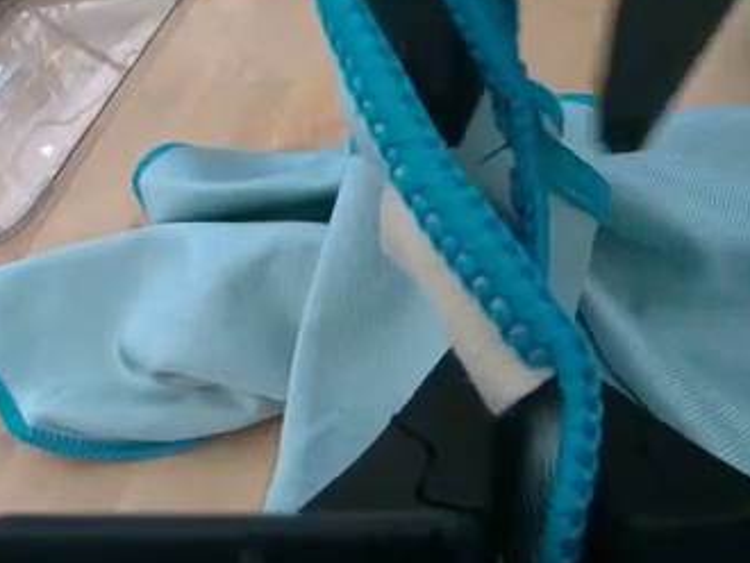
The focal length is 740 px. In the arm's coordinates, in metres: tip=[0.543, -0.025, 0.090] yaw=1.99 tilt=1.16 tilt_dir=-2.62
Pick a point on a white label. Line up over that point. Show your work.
White label: pixel (476, 314)
Going straight down, the gripper lands at: (502, 365)
Offset right in the picture ≈ 0.002 m
Offset up in the picture ≈ -0.016 m (as if seen from straight overhead; perspective puts the point's pixel above the landing spot)
Picture right, in the arm's axes = (cos(yaw), sin(yaw)) = (cos(1.99), sin(1.99)) = (-0.407, 0.913)
Picture up, in the arm's axes = (-sin(yaw), cos(yaw)) = (-0.913, -0.407)
Move = offset right × picture right + offset up × picture up = 0.002 × (-0.407, 0.913) + (-0.016) × (-0.913, -0.407) = (0.014, 0.008) m
New position = tip + move = (0.543, -0.025) + (0.014, 0.008) = (0.557, -0.017) m
Distance to move = √(0.014² + 0.008²) = 0.016 m
Lined up before moving (within 0.02 m)? 0.016 < 0.02, so yes
